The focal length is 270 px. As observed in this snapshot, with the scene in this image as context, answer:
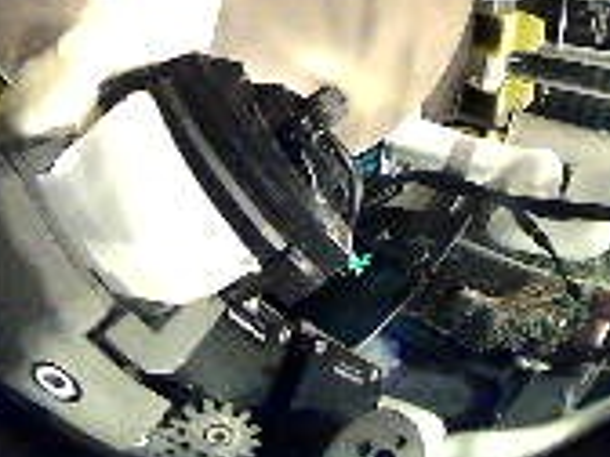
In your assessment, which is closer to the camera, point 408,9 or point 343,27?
point 343,27

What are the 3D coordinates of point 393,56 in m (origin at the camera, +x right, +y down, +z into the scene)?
(0.117, -0.202, 0.296)

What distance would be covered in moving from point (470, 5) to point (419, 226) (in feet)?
1.558

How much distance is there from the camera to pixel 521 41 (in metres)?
2.072

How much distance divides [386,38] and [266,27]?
178 millimetres

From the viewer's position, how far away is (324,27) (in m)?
0.199

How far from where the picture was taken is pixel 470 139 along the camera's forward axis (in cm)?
45.5

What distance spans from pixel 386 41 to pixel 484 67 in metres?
3.966

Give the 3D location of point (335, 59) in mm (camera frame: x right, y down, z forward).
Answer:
(30, -155, 234)

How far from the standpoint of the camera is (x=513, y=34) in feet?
6.625

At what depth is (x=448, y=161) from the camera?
47.0 cm

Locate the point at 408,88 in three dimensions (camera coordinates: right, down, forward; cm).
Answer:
(15.7, -18.9, 36.7)

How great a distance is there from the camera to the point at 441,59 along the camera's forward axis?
0.407m

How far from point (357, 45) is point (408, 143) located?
0.296 m

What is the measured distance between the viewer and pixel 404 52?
12.17 inches

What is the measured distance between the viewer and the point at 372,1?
8.40 inches

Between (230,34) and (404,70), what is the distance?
10.94 inches

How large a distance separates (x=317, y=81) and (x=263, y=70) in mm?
66

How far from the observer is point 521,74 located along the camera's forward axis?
300.4 centimetres
